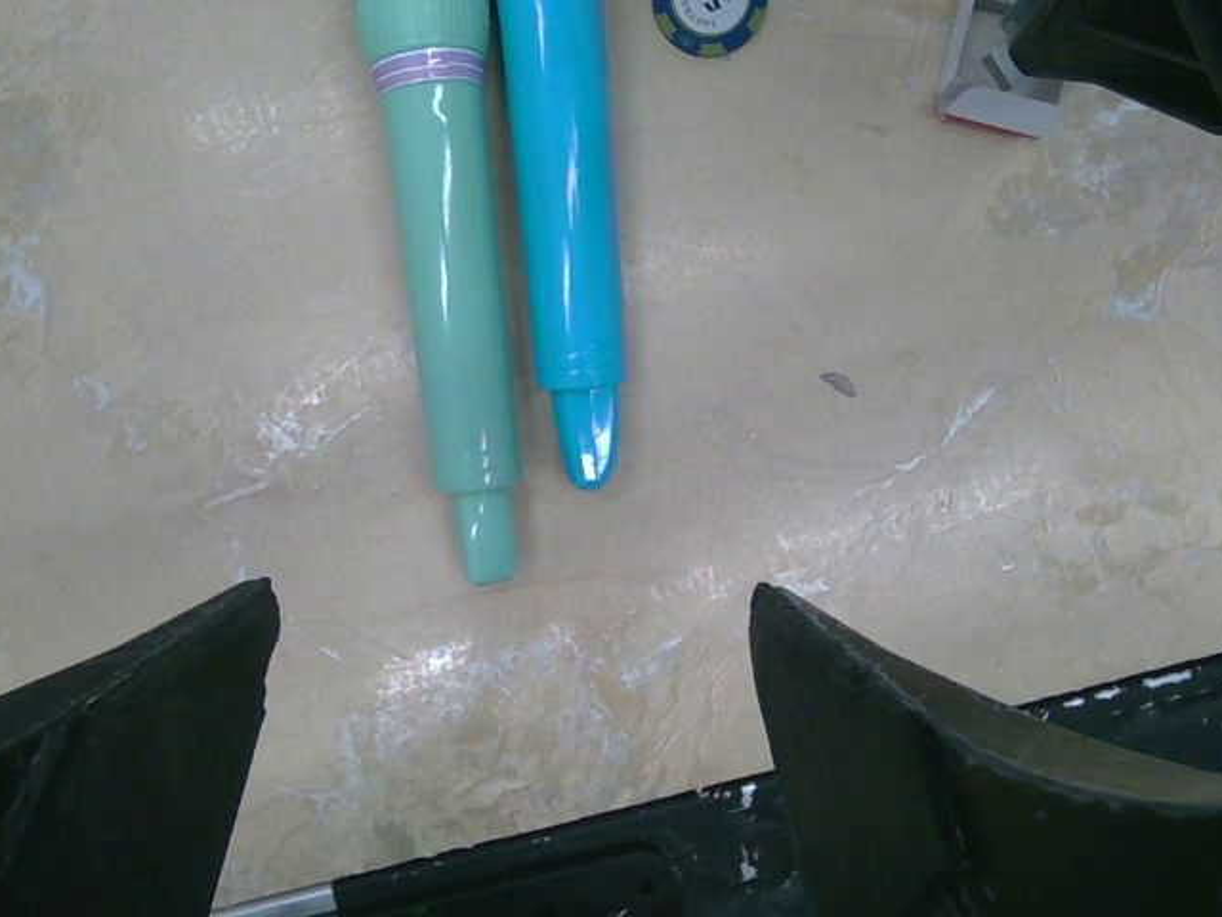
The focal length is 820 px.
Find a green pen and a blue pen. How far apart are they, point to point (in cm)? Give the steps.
Green pen: pixel (405, 56), depth ≈ 25.1 cm
Blue pen: pixel (587, 363), depth ≈ 27.1 cm
Gap in the image plane ≈ 10.8 cm
Depth gap = 27.1 − 25.1 = 2.0 cm
Distance = √(gap in the image plane² + depth gap²) = √(10.8² + 2.0²) = 11.0 cm
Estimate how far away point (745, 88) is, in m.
0.288
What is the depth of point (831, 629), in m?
0.114
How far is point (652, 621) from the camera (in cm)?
31.4
